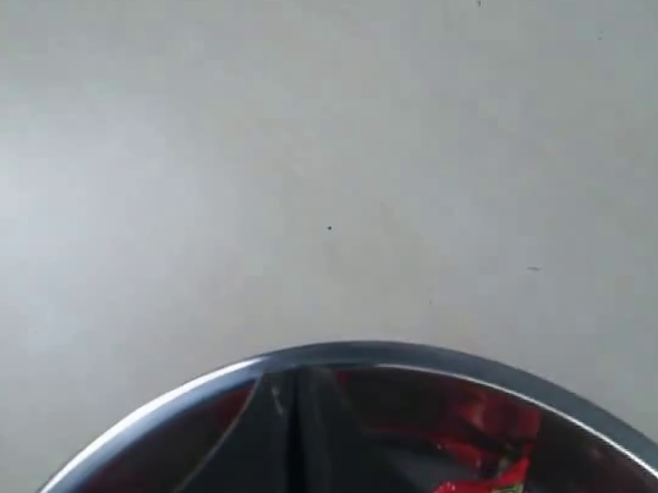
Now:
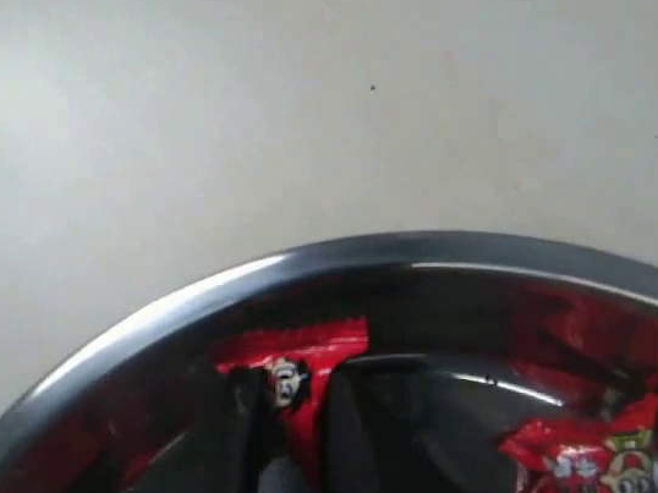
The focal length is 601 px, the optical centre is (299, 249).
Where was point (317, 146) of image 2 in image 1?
[287, 268]
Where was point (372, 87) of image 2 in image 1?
[330, 224]
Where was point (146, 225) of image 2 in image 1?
[151, 329]
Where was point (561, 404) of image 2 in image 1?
[468, 469]
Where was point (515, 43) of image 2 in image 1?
[435, 195]
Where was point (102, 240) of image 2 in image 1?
[115, 340]
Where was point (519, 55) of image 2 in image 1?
[438, 204]
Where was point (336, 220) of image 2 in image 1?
[302, 327]
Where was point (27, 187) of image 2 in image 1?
[56, 297]
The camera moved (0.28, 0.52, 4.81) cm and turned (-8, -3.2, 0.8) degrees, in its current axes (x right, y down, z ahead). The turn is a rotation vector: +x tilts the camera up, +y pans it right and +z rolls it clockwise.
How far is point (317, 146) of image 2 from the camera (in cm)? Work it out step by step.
Same point in image 1: (287, 268)
Lens distortion: small
Corrected for the turn = (287, 268) rotated by (8, 3.2, -0.8) degrees = (320, 184)
Parallax in y = 184 - 146 = 38 px
Pixels from centre = 184 - 249 = -65 px
Depth = (focal length * move down - pixels from centre * move ahead) / parallax = (601 * 0.52 - (-65) * 4.81) / 38 = (312.52 - (-312.65)) / 38 = 625.17 / 38 = 16.5 cm
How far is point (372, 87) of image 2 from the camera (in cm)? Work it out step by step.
Same point in image 1: (330, 224)
Lens distortion: small
Corrected for the turn = (330, 224) rotated by (8, 3.2, -0.8) degrees = (364, 138)
Parallax in y = 138 - 87 = 51 px
Pixels from centre = 138 - 249 = -111 px
Depth = (focal length * move down - pixels from centre * move ahead) / parallax = (601 * 0.52 - (-111) * 4.81) / 51 = (312.52 - (-533.91)) / 51 = 846.43 / 51 = 16.6 cm
